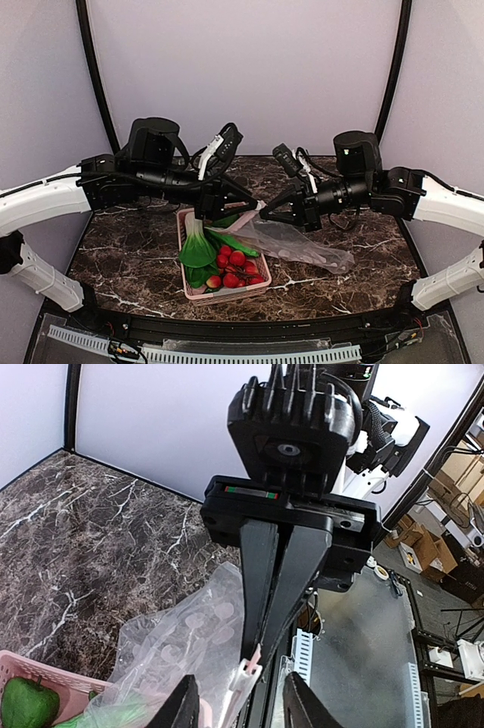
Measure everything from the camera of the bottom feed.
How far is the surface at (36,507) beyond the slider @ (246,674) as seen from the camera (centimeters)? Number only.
36.9

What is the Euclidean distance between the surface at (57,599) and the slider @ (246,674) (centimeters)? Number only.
41.6

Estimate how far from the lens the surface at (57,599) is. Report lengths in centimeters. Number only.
37.5

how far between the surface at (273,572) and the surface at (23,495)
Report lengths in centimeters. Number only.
66.3

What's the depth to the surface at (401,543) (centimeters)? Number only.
276.3

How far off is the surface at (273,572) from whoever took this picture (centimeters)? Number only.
12.5

